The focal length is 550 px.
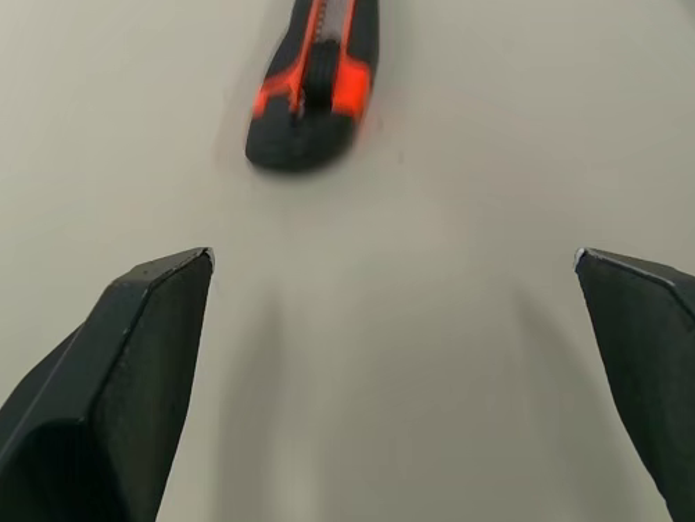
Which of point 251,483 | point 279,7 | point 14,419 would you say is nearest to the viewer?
point 14,419

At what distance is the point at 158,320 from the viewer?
0.075m

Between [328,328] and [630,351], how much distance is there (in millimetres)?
87

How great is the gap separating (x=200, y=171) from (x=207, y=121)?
0.022 m

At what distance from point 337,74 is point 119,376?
142mm

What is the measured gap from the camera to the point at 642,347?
0.080 m

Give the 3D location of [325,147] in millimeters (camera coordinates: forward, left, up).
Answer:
(175, 7, 37)

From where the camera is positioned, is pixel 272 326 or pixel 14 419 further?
pixel 272 326

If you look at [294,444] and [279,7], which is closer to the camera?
[294,444]

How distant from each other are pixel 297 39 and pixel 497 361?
0.131 metres

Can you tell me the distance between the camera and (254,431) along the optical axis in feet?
0.473

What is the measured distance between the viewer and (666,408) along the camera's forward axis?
0.074 meters

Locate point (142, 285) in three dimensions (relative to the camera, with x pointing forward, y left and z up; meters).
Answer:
(0.074, 0.028, -0.003)

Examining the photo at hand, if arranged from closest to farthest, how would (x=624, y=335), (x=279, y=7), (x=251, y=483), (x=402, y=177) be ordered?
(x=624, y=335), (x=251, y=483), (x=402, y=177), (x=279, y=7)

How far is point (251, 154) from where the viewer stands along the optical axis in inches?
7.01

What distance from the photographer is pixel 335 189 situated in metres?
0.176

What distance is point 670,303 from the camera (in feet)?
0.241

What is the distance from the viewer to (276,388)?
0.149 metres

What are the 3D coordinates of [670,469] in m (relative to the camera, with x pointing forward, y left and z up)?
(0.074, -0.044, -0.028)

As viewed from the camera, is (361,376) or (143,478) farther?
(361,376)

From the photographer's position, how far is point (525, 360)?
0.142m

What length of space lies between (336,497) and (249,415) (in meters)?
0.031
